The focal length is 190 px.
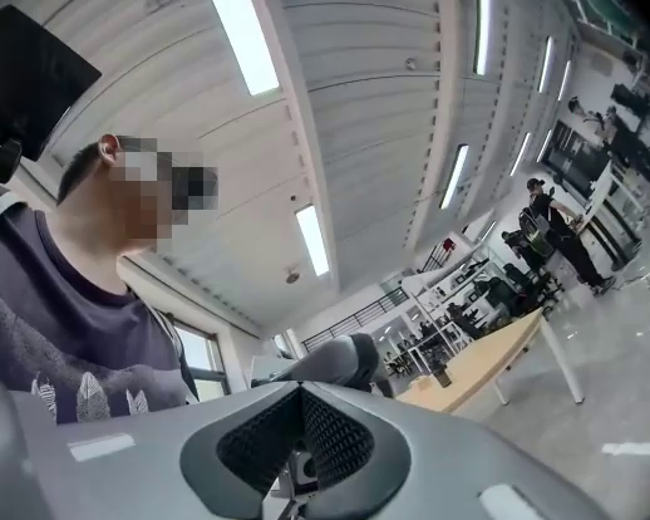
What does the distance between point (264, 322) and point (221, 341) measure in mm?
1232

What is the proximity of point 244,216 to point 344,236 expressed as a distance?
1.619m

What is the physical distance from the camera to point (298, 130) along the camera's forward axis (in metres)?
1.526

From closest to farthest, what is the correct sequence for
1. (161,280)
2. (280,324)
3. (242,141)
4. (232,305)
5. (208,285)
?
1. (242,141)
2. (161,280)
3. (208,285)
4. (232,305)
5. (280,324)

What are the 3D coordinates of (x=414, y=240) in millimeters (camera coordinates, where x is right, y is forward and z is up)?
(1938, 4013, 448)

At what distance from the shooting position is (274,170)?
1762 mm

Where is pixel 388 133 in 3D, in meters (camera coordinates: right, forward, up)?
(0.764, 2.068, 1.495)

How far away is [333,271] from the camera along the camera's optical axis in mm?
3244

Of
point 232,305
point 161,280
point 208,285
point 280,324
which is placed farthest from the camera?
point 280,324

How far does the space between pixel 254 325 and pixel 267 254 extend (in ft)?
6.072

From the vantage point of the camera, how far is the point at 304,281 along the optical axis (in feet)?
11.125

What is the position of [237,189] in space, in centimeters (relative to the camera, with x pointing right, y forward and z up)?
(-82.1, 169.5, 70.7)

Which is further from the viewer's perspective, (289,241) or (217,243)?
(289,241)

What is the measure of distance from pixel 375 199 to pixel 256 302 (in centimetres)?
254.7

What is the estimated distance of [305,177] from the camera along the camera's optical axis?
1992 millimetres

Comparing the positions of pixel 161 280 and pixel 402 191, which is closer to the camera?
pixel 161 280

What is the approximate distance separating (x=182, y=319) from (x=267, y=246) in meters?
1.656

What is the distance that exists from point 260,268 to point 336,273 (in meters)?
1.353

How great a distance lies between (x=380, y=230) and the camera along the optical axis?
3406mm

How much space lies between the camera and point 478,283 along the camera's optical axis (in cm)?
338.6

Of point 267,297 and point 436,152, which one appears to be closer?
point 436,152

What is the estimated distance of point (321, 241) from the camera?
2.249 meters

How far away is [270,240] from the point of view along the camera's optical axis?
2.348 metres
